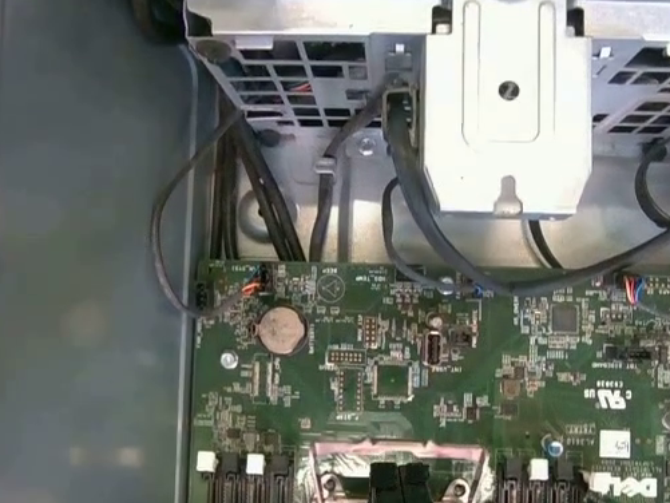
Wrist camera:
[request] Find the depth of the surface at x=353, y=137.
A) 14 cm
B) 25 cm
C) 43 cm
D) 8 cm
[reply] B
[request] How much farther from the viewer is the board at x=396, y=355 than the surface at x=400, y=476?
A) 5 cm
B) 9 cm
[reply] B
[request] closer to camera: the surface at x=94, y=221 or the surface at x=455, y=410?
A) the surface at x=455, y=410
B) the surface at x=94, y=221
[reply] B
[request] What is the Euclidean distance between the surface at x=455, y=410 and the board at x=396, y=355?
A) 6 cm
B) 2 cm
C) 1 cm
D) 3 cm
[reply] D
